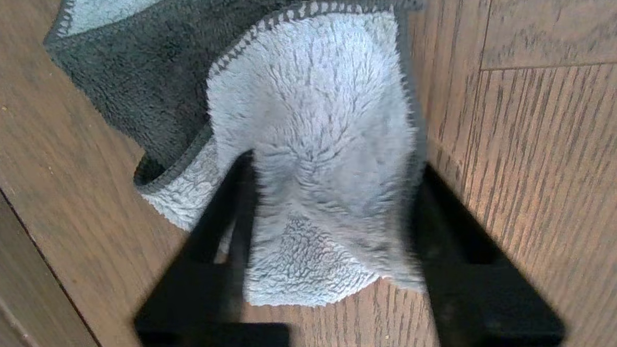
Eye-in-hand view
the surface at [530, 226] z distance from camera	15.4 cm
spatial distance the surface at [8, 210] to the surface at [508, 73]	25.5 cm
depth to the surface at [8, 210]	18.5 cm
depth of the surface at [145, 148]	14.2 cm
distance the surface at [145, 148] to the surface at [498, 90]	14.1 cm
